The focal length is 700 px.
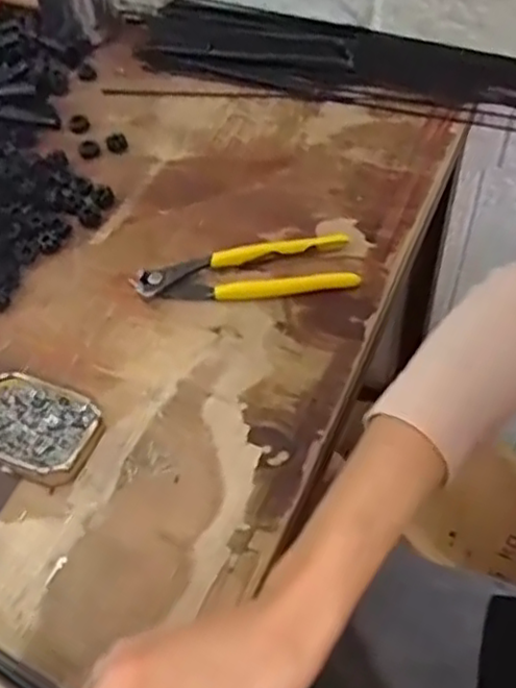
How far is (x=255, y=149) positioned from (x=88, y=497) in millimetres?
345

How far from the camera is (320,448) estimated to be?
452mm

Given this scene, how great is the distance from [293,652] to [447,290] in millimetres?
673

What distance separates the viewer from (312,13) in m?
0.695

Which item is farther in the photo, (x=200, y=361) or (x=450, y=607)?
(x=450, y=607)

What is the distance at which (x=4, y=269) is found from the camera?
542mm

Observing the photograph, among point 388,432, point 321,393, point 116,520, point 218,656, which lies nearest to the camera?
point 218,656

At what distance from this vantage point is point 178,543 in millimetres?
419

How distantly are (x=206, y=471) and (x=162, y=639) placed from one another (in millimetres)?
148

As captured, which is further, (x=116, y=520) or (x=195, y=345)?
(x=195, y=345)

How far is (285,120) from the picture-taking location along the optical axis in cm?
64.2

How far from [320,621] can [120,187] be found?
0.417m

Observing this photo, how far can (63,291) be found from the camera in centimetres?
54.3

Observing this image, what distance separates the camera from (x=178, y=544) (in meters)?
0.418

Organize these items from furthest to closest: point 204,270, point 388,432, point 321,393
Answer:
point 204,270 > point 321,393 > point 388,432

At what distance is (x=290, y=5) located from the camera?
699mm

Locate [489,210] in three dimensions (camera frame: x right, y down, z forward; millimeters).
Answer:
(256, -148, 785)

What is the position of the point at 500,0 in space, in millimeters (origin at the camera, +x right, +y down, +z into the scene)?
(206, -291, 604)

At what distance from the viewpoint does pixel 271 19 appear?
69.1 centimetres

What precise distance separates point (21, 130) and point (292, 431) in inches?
15.92

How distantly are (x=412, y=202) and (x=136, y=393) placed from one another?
0.883 feet

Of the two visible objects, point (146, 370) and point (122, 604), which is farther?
point (146, 370)

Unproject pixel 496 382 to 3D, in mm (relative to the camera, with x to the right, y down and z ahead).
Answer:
(127, 20, 377)
